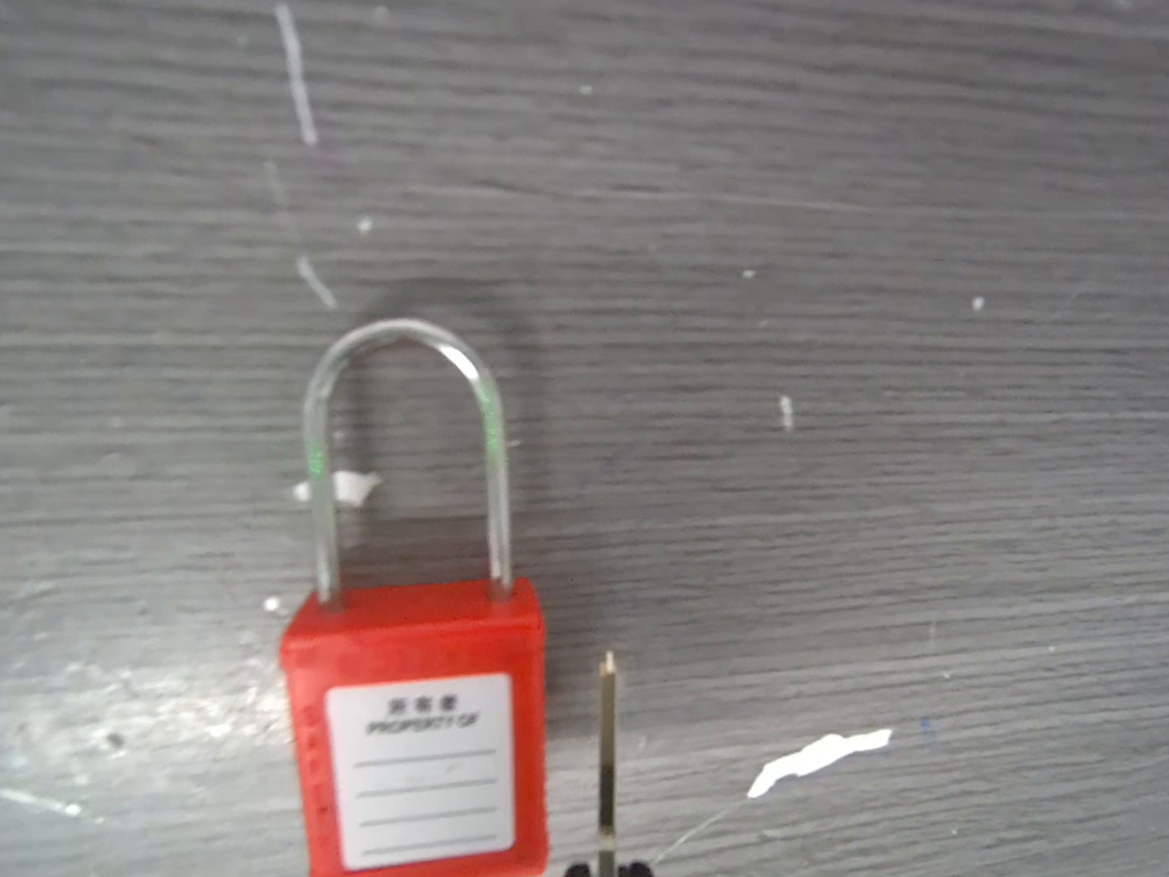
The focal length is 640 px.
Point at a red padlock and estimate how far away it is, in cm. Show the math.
Location: (415, 668)
Edges: (292, 622), (534, 591)
Apparent size = sqrt((534 - 292)**2 + (622 - 591)**2) = 244 px
Physical size ~ 3.7 cm
Depth = focal length * physical size / apparent size = 640 * 3.7 / 244 = 9.7 cm
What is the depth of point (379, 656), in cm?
9.5
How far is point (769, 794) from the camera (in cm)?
14.1
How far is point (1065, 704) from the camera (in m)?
0.153
